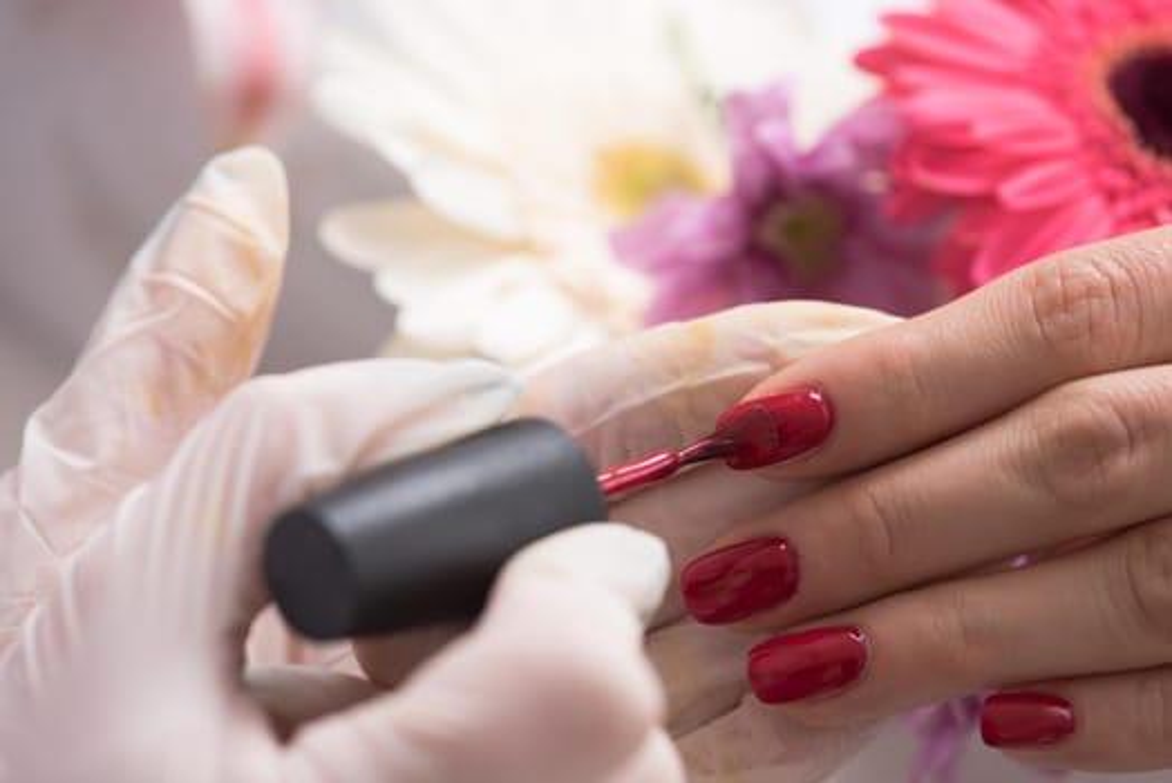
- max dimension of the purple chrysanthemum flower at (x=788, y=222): 5.0 centimeters
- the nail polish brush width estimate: 1.6 centimeters
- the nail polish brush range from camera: 26.9 centimeters
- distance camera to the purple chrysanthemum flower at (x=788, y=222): 41.6 centimeters
